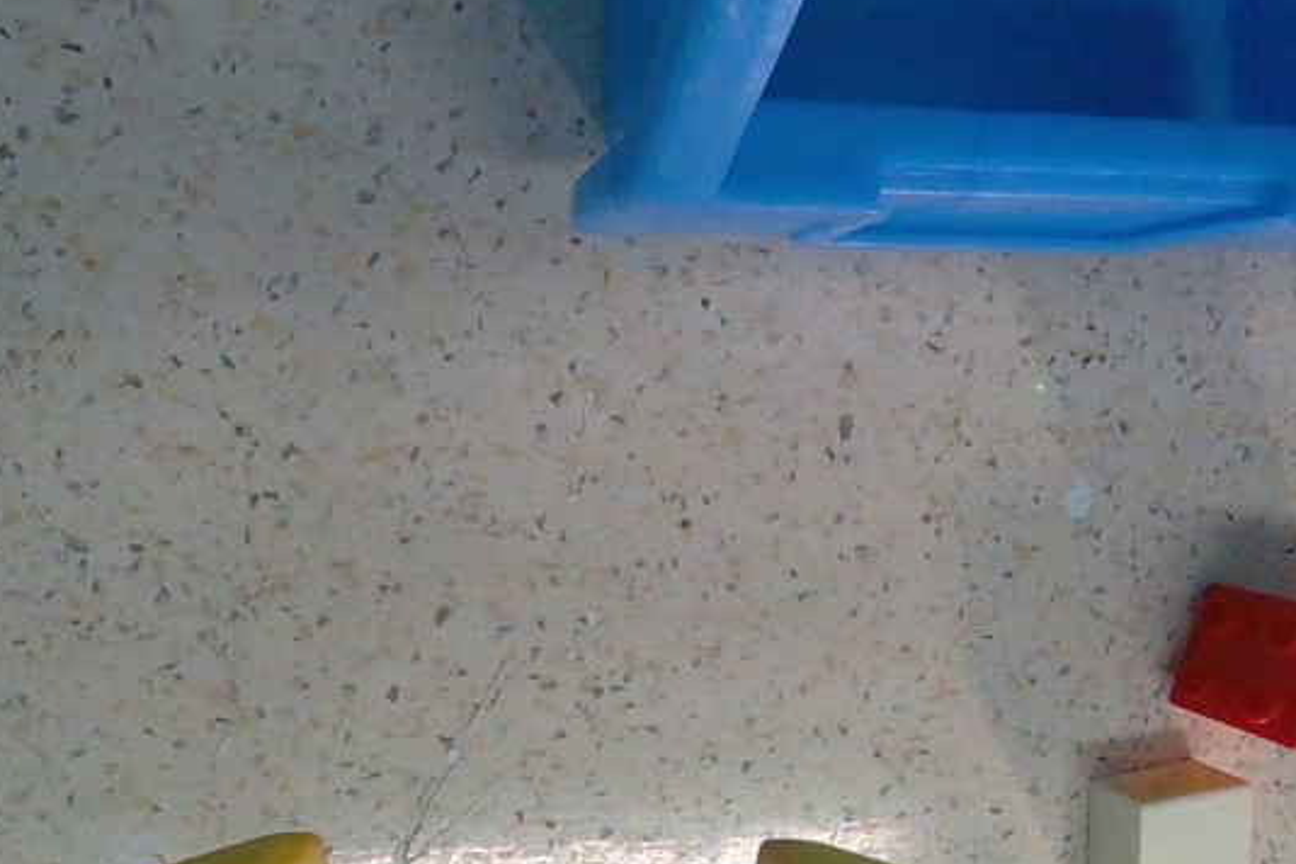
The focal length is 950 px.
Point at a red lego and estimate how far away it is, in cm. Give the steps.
Position in the image: (1241, 671)
Edges: (1235, 723), (1277, 597)
Size in pixels = sqrt((1277 - 1235)^2 + (723 - 597)^2) = 133 px
Real size ≈ 3.0 cm
Distance from the camera = focal length * real size / size in pixels = 950 * 3.0 / 133 = 21.4 cm
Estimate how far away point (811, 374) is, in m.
0.200
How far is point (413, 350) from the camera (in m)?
0.182
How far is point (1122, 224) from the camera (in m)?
0.170
